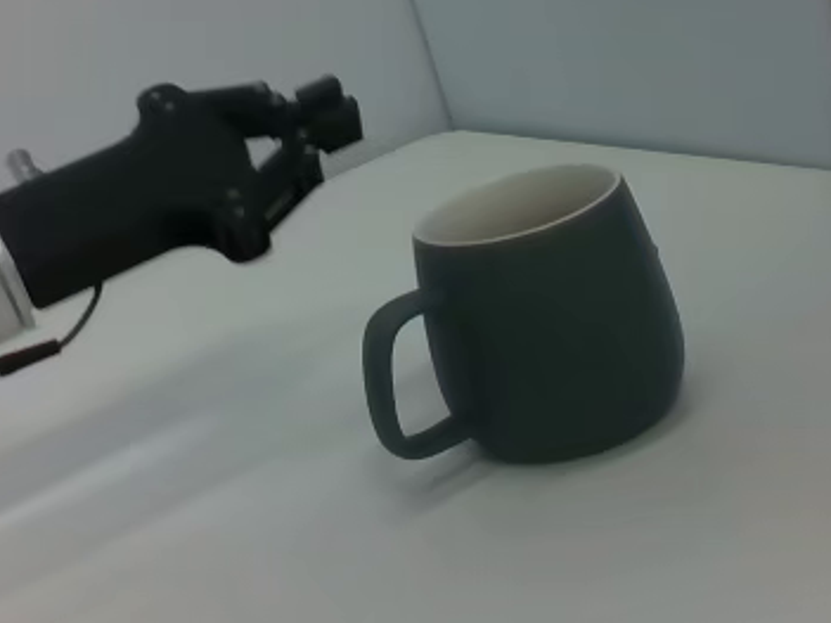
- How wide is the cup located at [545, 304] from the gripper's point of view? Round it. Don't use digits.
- Eleven centimetres.
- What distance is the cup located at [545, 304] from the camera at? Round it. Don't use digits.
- Fifty centimetres.
